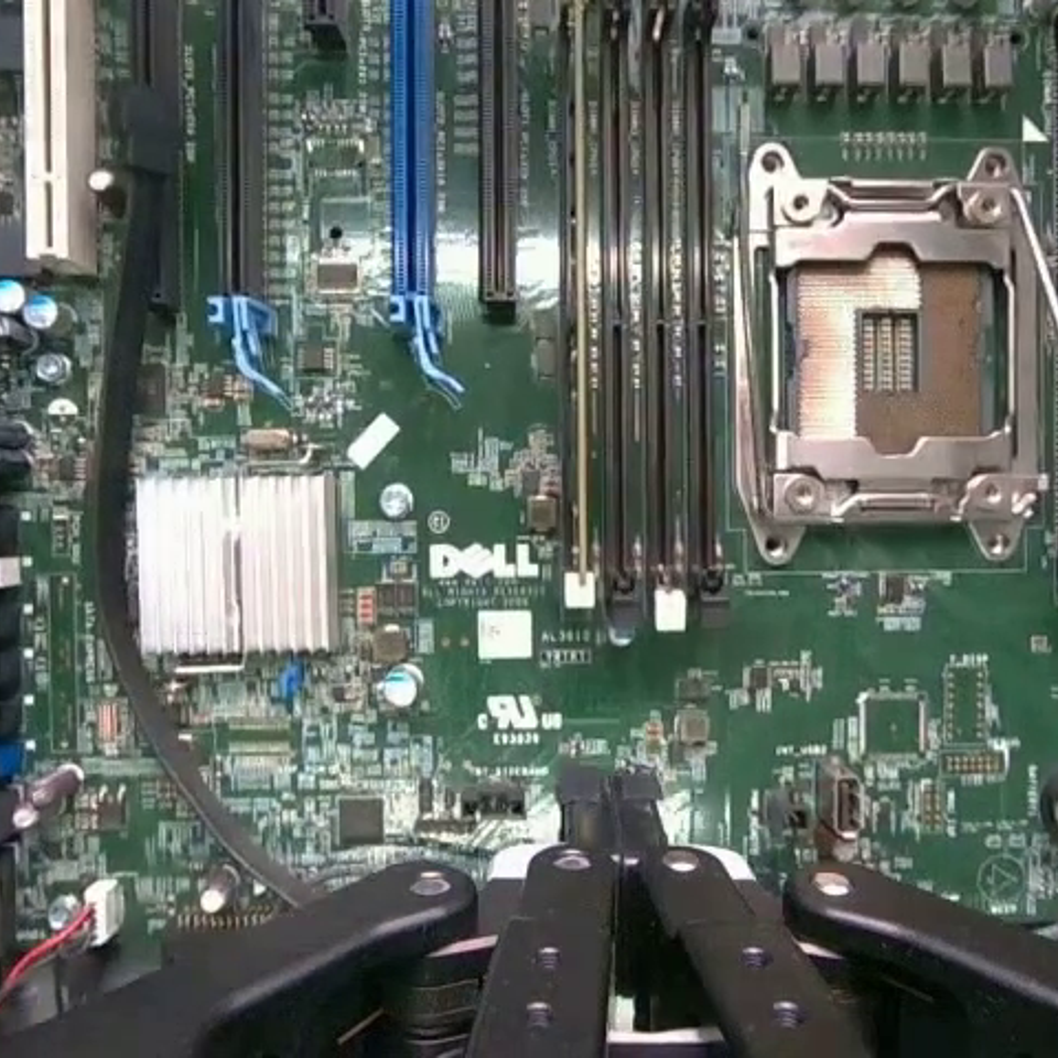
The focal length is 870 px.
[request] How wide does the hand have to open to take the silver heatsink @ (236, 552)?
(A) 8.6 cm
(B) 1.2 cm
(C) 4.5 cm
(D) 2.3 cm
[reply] C
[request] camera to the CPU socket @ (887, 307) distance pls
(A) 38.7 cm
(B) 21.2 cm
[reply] B
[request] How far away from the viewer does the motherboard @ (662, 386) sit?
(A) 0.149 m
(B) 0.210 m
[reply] B
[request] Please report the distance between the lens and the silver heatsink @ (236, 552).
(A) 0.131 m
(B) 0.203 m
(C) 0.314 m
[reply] B
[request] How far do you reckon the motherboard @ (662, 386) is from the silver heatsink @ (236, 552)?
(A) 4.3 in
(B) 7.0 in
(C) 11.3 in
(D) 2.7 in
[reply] A
